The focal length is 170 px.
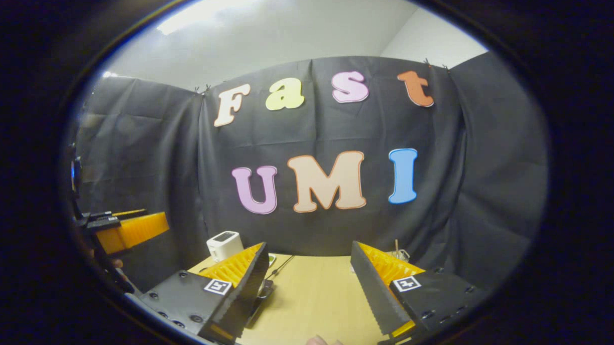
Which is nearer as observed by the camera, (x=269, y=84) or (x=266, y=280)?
(x=266, y=280)

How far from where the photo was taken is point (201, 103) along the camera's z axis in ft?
3.193

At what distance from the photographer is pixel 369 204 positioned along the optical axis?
0.773m

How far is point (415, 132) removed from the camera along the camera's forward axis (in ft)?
2.269

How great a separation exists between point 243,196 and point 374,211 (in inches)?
29.61

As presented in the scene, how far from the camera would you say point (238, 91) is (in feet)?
2.863

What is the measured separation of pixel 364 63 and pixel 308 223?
3.700ft

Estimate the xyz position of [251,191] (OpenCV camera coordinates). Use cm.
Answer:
(-32.0, 12.5, 88.8)

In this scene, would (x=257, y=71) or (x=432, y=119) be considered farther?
(x=257, y=71)

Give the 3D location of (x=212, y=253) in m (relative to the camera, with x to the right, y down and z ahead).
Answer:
(-0.533, 0.511, 0.679)

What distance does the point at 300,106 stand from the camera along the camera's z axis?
79.5cm

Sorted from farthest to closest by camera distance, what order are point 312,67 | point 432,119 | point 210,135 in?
point 210,135 → point 312,67 → point 432,119

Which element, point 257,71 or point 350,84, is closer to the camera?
point 350,84

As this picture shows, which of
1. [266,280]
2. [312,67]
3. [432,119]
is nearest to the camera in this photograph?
[266,280]

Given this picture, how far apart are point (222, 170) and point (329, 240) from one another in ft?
2.661

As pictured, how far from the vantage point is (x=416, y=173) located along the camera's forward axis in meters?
0.709

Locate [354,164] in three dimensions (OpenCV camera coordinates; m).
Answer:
(0.234, -0.045, 0.774)

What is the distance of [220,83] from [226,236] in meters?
1.192

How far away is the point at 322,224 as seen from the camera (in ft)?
2.718

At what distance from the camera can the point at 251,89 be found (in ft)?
2.780

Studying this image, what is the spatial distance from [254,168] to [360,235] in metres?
0.730

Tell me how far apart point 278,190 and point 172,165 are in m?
0.748

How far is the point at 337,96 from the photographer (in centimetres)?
76.2
